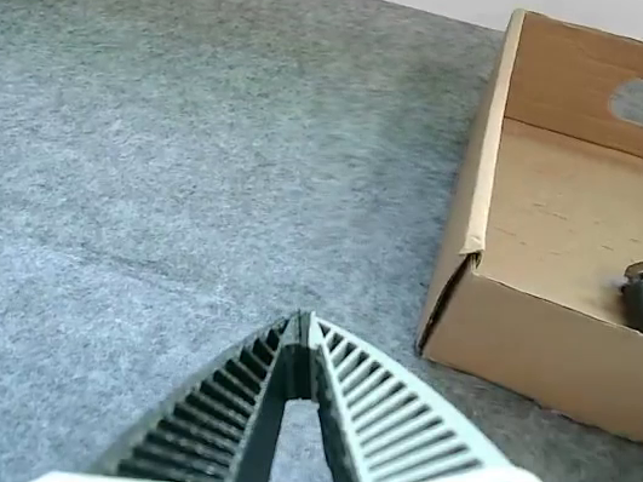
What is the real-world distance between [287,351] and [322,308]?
0.330 feet

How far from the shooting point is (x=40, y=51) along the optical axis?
0.281 metres

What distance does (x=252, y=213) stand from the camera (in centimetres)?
23.9

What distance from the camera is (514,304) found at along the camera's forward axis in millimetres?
165

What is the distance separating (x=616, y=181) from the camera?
0.288 metres

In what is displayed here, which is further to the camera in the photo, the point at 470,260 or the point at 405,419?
the point at 470,260

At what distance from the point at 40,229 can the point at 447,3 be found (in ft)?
1.009

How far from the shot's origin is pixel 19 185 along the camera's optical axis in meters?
0.230

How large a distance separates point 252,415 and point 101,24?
276 millimetres

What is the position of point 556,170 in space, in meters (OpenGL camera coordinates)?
(0.122, 0.037, -0.286)

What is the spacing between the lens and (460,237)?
17.6 centimetres

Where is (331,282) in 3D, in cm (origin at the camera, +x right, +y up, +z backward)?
(0.4, -1.7, -22.4)

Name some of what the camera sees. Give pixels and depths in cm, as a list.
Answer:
- box (476, 198): 17.4 cm

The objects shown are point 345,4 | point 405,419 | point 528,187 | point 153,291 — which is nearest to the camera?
point 405,419

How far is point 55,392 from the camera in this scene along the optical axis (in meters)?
0.181

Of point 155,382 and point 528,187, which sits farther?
point 528,187

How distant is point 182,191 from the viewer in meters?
0.236

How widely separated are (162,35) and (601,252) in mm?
253
